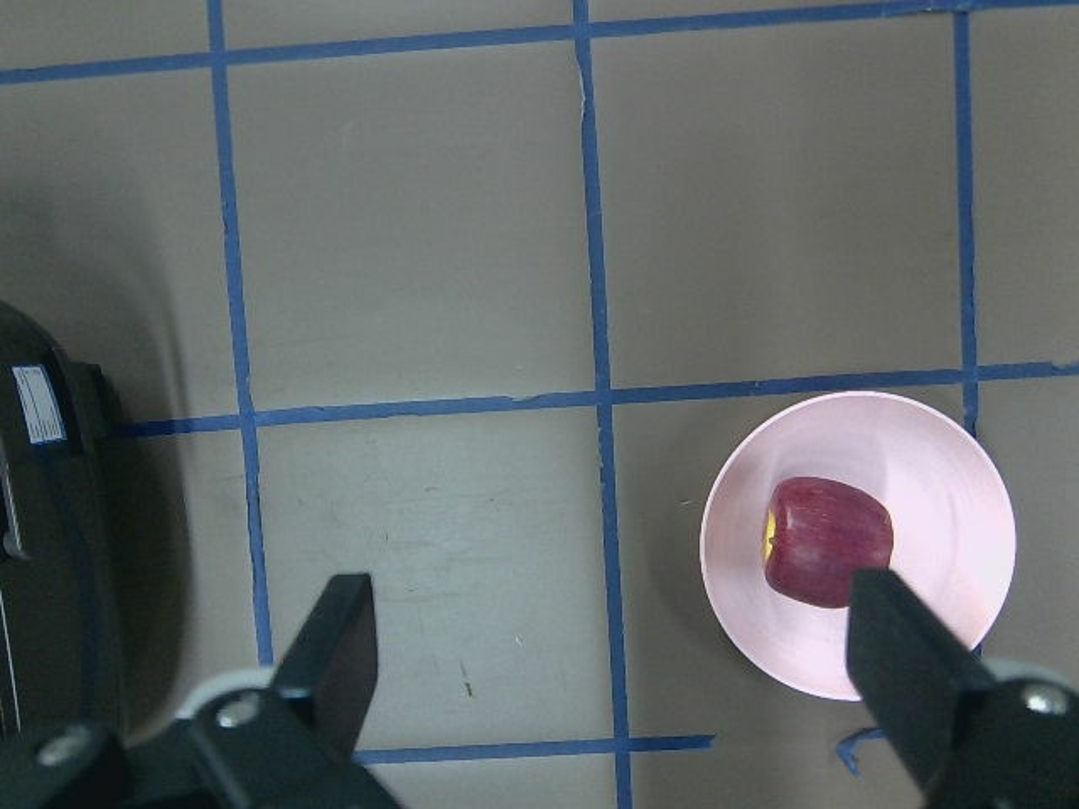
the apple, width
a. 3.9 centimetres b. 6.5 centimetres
b
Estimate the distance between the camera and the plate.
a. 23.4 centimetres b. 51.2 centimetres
b
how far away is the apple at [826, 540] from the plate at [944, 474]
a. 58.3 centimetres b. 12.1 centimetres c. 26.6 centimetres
b
